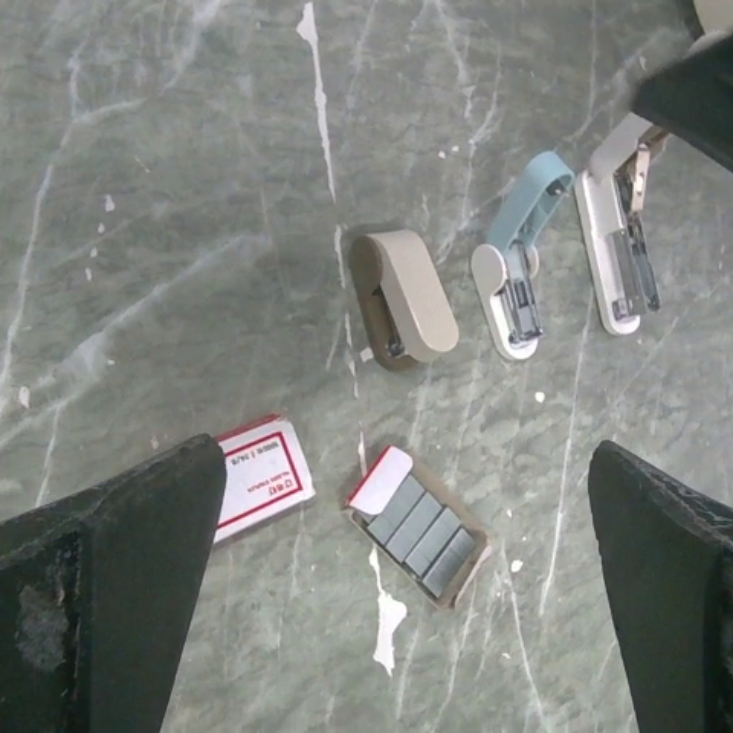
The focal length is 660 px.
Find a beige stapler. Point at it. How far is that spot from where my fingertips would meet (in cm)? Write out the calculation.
Where the fingertips would meet: pixel (403, 448), depth ≈ 14.9 cm
Beige stapler: pixel (411, 327), depth ≈ 29.3 cm
Forward = object depth − fingertip depth = 29.3 − 14.9 = 14.4 cm
Right of the fingertips ≈ -0.2 cm
Down from the fingertips ≈ -3.7 cm
Total distance = √(forward² + right² + down²) = √(14.4² + (-0.2)² + (-3.7)²) = 14.9 cm
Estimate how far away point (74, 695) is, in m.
0.09
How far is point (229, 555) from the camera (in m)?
0.28
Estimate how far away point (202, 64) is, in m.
0.29
